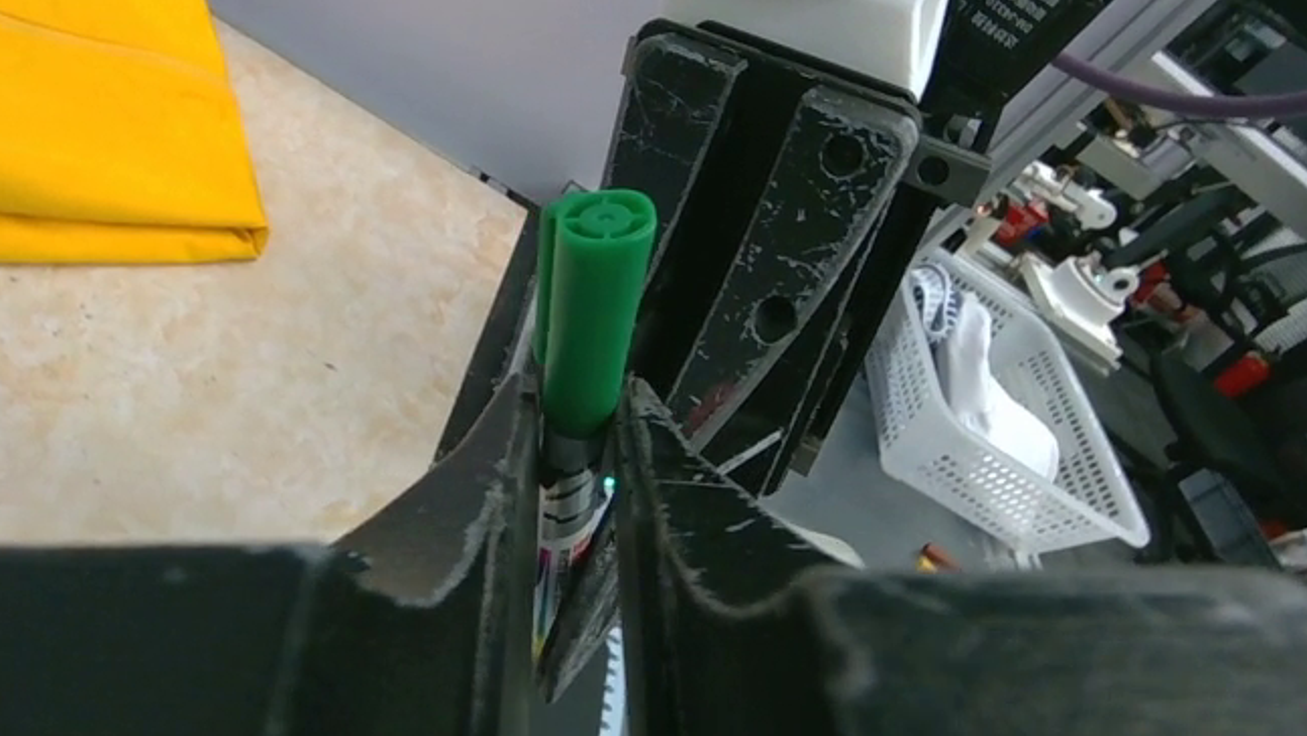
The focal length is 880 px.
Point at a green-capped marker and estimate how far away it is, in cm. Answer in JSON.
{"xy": [596, 223], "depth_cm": 10.8}
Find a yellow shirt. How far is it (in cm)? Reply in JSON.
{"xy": [37, 39], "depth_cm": 55.0}
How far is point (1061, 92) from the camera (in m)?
0.72
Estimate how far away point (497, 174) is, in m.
0.89
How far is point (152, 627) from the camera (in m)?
0.04
